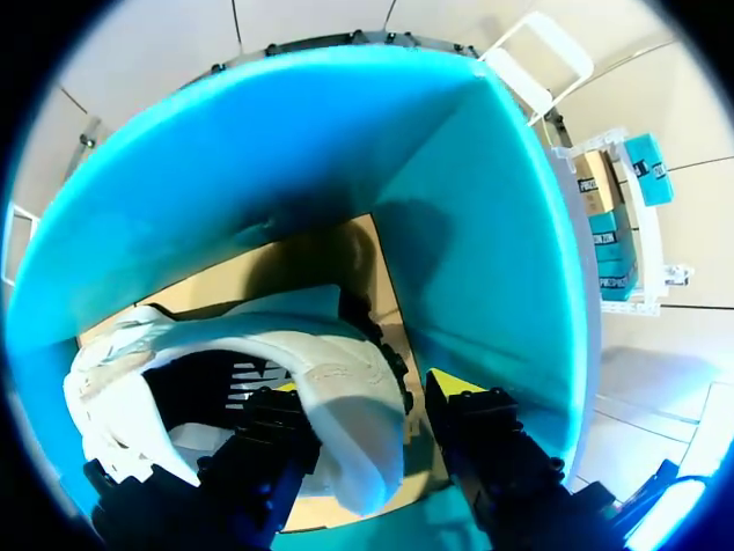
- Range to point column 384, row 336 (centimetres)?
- 17.2 cm
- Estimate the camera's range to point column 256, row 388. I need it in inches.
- 4.4 in
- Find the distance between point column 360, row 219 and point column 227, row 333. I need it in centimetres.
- 12.3 cm
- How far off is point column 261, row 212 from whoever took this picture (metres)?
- 0.097 m
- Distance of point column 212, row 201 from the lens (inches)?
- 2.7 in
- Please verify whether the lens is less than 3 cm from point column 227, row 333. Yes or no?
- No
